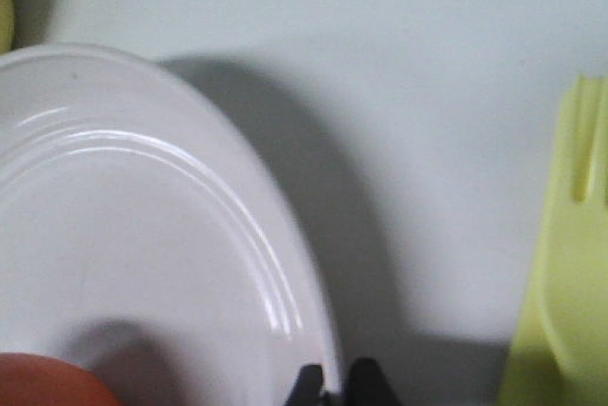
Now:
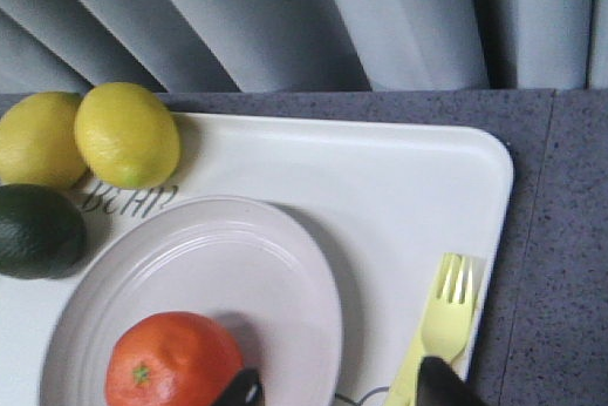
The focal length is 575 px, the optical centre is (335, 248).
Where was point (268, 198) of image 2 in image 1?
[164, 60]
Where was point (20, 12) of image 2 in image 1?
out of view
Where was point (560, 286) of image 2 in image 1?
out of view
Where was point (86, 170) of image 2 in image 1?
out of view
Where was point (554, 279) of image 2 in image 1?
out of view
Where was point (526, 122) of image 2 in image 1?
out of view
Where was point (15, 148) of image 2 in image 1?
out of view
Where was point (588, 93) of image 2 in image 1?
out of view
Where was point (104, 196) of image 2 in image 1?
out of view
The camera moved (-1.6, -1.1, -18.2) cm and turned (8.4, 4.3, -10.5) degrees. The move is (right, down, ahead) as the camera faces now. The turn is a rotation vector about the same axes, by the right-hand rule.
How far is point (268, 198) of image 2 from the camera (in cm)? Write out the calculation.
In image 1: (164, 60)
Lens distortion: small
Corrected for the turn = (164, 60) rotated by (-8.4, -4.3, 10.5) degrees = (153, 115)
Disparity in x = 153 - 268 = -115 px
Pixels from centre = 153 - 335 = -182 px
Depth = (focal length * move right - pixels from centre * move ahead) / disparity = (575 * (-1.6) - (-182) * (-18.2)) / (-115) = (-920 - 3312.4) / (-115) = -4232.4 / (-115) = 36.8 cm
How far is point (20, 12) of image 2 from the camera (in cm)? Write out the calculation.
In image 1: out of view, so can't triangulate
Depth by eye: about 41.9 cm
